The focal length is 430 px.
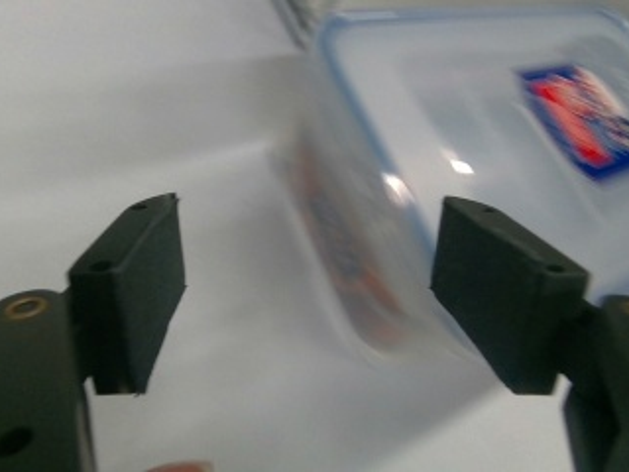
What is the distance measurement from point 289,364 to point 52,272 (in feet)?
0.29

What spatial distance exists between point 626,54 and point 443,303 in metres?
0.17

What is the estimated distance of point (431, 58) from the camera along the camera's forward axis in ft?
0.48

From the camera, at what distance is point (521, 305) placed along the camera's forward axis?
0.259ft

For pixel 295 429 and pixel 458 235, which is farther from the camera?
pixel 295 429

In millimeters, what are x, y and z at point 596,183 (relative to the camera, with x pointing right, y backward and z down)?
(95, -151, -18)

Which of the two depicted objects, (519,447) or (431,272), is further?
(519,447)

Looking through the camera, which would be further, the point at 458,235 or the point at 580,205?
the point at 580,205

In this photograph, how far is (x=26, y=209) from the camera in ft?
0.46

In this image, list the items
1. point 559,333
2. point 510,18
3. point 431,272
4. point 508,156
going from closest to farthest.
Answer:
point 559,333 → point 431,272 → point 508,156 → point 510,18

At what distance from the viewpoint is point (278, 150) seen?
194mm

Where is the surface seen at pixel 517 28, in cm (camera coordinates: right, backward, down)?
(7.8, -17.1, -8.1)

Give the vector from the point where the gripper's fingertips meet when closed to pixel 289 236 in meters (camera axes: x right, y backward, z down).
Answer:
(-0.007, -0.071, 0.005)

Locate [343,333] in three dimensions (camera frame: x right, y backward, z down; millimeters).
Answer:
(11, -170, 38)

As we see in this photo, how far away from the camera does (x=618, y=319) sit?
0.229 ft

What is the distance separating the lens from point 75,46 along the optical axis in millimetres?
174

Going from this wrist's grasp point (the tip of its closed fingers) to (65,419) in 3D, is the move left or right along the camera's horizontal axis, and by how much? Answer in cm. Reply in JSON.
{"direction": "left", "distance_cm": 2.5}

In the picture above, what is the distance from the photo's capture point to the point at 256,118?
0.646 feet

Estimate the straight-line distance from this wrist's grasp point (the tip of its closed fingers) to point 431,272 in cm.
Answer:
3.5

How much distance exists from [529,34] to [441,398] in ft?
0.48

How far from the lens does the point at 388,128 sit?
0.13 m

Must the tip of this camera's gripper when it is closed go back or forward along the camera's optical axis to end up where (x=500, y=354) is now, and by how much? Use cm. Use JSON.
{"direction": "back", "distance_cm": 2.3}

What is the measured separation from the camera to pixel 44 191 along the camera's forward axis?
14.6cm

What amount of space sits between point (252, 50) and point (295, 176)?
73 mm

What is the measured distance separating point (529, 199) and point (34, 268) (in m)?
0.16

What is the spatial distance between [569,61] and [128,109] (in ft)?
0.59

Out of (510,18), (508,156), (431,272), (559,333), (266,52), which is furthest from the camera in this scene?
(266,52)
